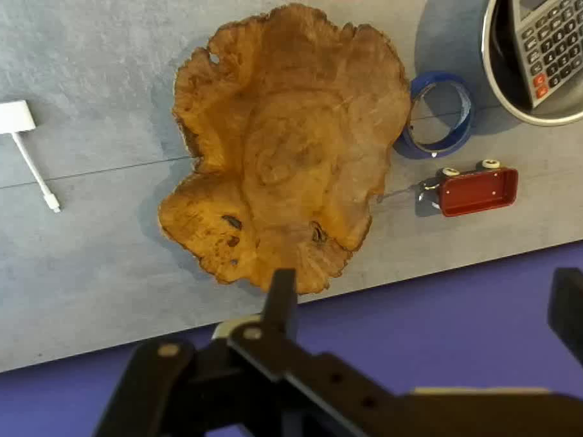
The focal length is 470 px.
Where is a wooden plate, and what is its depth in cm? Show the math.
Position in the image: (294, 141)
Endpoints: (175, 120), (386, 177)
Span in pixels = √((386 - 175)² + (177 - 120)²) = 219 px
True span ≈ 23.1 cm
Depth = focal length · true span / span in pixels = 470 · 23.1 / 219 = 49.6 cm
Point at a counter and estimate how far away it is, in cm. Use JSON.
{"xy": [82, 270], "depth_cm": 53.8}
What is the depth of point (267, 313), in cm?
12.8
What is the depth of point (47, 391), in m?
0.567
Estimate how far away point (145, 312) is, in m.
0.584
